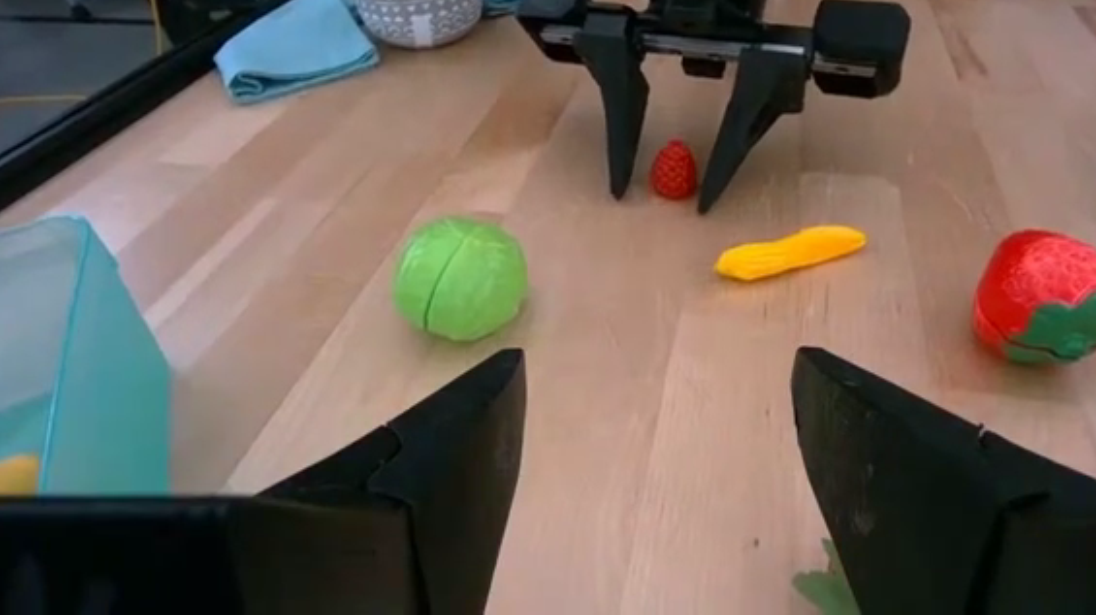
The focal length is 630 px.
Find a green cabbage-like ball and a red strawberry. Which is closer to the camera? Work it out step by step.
Green cabbage-like ball: pixel (462, 276), depth ≈ 23.0 cm
Red strawberry: pixel (1052, 288), depth ≈ 20.0 cm
Compare the depths: 20.0 < 23.0
Closer to the camera: red strawberry
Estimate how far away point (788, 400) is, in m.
0.10
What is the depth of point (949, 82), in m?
0.38
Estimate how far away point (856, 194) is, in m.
0.30
